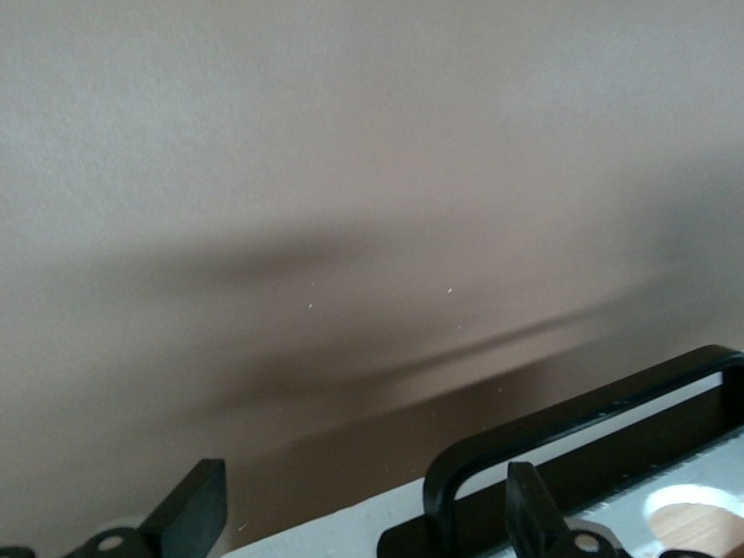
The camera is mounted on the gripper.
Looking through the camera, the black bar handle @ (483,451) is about 7.3 in away.
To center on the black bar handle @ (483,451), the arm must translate right.
